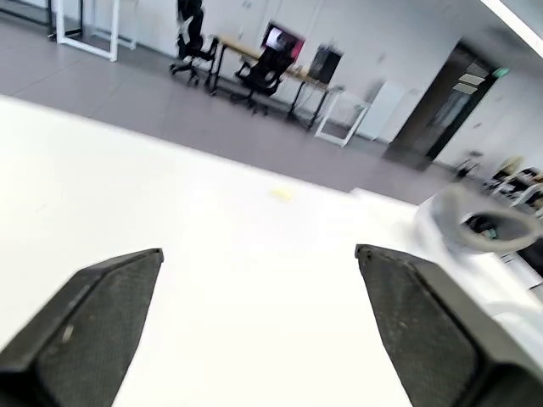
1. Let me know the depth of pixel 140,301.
about 8.5 cm
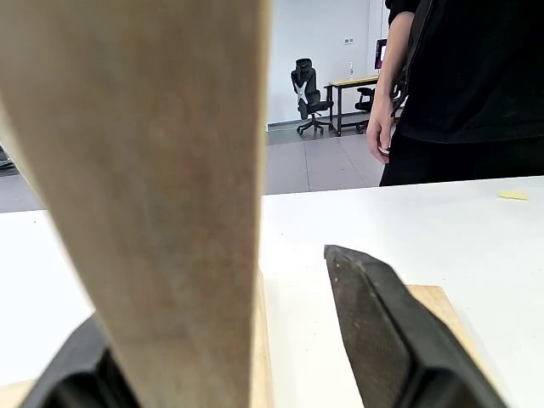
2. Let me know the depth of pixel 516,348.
about 17.5 cm
